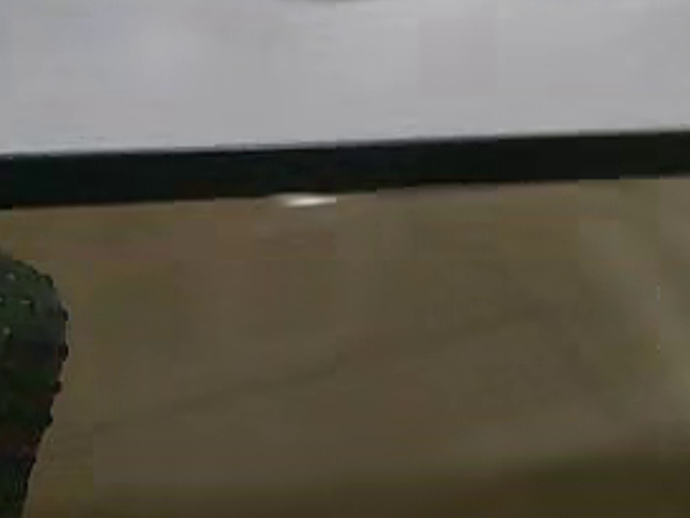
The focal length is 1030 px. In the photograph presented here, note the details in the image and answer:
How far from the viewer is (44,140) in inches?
9.03

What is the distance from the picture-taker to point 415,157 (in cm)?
24.2

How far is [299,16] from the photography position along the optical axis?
283 millimetres

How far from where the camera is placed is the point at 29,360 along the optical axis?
0.090m

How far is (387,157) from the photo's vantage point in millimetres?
241

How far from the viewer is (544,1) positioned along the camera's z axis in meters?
0.305
